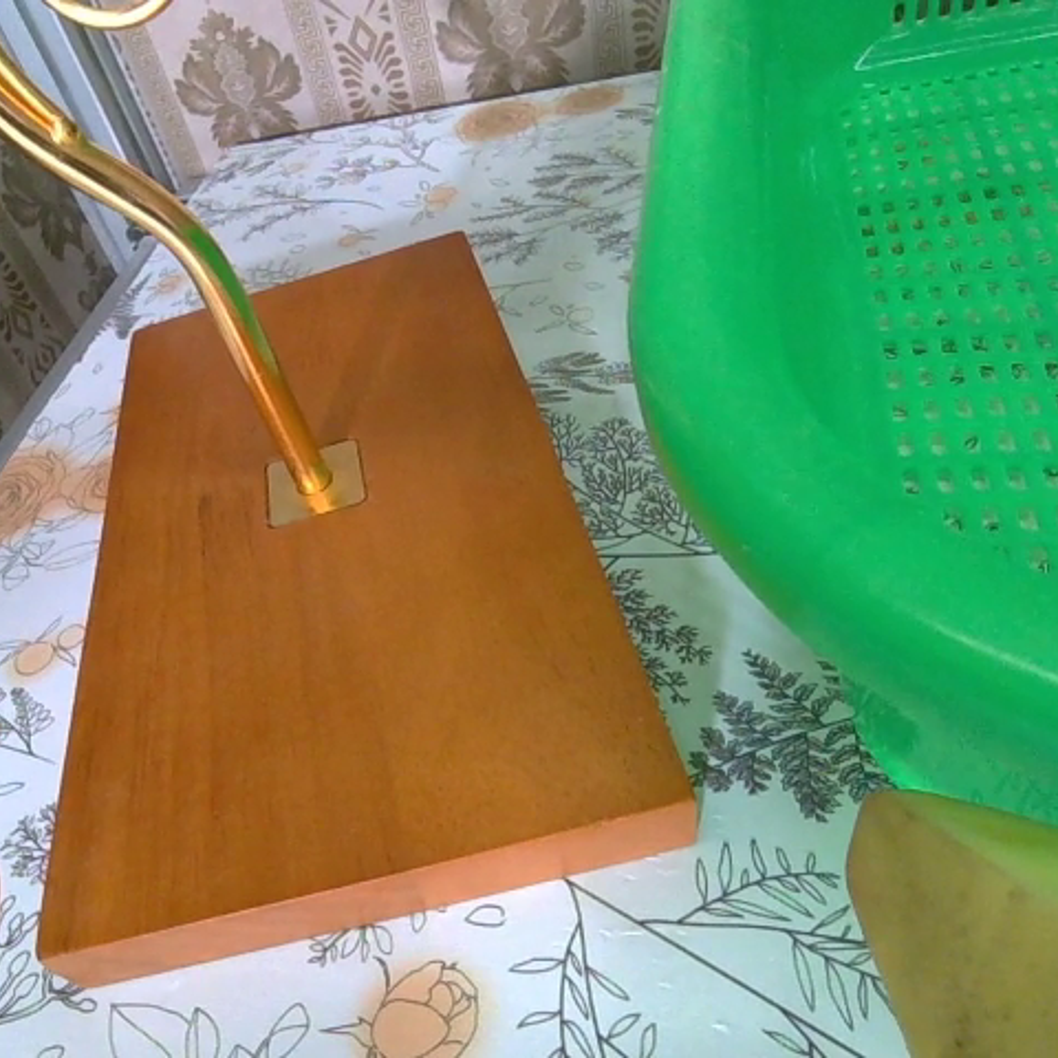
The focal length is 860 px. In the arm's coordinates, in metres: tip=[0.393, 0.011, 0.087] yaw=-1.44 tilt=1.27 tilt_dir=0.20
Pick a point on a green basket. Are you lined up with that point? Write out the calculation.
Green basket: at (867, 292)
Where the gripper would land, going straight down: (515, 1036)
Gap right in the picture ≈ 0.116 m
Gap up in the picture ≈ 0.169 m
Picture right, in the arm's axes = (cos(yaw), sin(yaw)) = (cos(-1.44), sin(-1.44)) = (0.130, -0.991)
Picture up, in the arm's axes = (-sin(yaw), cos(yaw)) = (0.991, 0.130)
Move = gap right × picture right + gap up × picture up = 0.116 × (0.130, -0.991) + 0.169 × (0.991, 0.130) = (0.183, -0.093) m
Goal = tip + move = (0.393, 0.011) + (0.183, -0.093) = (0.576, -0.082) m
Length of the move = √(0.183² + (-0.093)²) = 0.205 m
Lined up (within 0.02 m)? 0.205 ≥ 0.02, so no
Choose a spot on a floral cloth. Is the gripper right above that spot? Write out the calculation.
Floral cloth: at (719, 946)
Where the gripper would land, going straight down: (515, 1036)
Gap right in the picture ≈ 0.036 m
Gap up in the picture ≈ 0.010 m
Picture right, in the arm's axes = (cos(yaw), sin(yaw)) = (cos(-1.44), sin(-1.44)) = (0.130, -0.991)
Picture up, in the arm's axes = (-sin(yaw), cos(yaw)) = (0.991, 0.130)
Move = gap right × picture right + gap up × picture up = 0.036 × (0.130, -0.991) + 0.010 × (0.991, 0.130) = (0.015, -0.034) m
Goal = tip + move = (0.393, 0.011) + (0.015, -0.034) = (0.408, -0.023) m
Length of the move = √(0.015² + (-0.034)²) = 0.037 m
Lined up (within 0.02 m)? 0.037 ≥ 0.02, so no
